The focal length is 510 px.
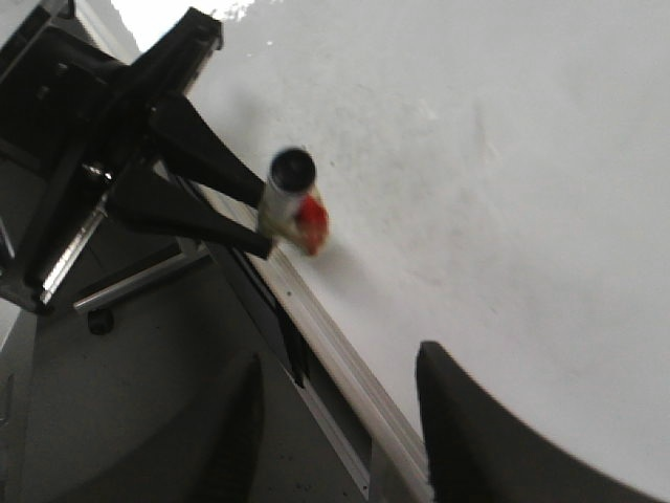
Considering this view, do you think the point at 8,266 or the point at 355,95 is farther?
the point at 355,95

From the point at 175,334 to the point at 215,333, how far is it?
0.368ft

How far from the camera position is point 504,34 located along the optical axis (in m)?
0.225

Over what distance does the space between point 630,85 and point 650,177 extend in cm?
3.5

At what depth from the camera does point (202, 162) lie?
23.0 centimetres

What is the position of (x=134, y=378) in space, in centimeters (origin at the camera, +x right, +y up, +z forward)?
(-50.8, -34.3, 128.1)

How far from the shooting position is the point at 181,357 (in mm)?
1268

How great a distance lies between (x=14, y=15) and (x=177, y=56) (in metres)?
0.072

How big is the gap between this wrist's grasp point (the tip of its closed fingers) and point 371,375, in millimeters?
146

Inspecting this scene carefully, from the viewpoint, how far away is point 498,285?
220 mm

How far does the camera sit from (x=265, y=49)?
334 mm

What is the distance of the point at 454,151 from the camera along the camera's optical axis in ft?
0.780

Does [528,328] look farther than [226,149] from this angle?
No

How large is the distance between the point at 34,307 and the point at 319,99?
180 mm

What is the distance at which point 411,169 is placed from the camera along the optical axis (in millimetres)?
253

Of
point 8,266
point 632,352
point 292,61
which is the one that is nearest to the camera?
point 632,352

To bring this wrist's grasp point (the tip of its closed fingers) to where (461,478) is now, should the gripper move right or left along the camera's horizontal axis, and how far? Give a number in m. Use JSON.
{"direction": "right", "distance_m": 0.018}

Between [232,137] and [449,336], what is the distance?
0.674ft

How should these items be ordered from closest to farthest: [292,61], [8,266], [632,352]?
[632,352]
[8,266]
[292,61]

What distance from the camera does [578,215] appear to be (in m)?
0.201

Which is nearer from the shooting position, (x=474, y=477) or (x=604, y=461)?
(x=474, y=477)

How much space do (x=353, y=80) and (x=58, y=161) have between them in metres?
0.152

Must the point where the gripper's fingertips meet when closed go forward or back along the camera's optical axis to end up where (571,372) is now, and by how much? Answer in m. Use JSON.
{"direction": "forward", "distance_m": 0.081}

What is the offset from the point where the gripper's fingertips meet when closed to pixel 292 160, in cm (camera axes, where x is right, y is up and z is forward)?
(-1.6, 5.9, 5.5)

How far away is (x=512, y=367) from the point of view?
0.700 ft

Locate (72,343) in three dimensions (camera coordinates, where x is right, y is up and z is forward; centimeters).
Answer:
(-72.3, -27.8, 140.3)

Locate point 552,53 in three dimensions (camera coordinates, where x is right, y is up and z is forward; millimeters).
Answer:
(87, 76, 211)
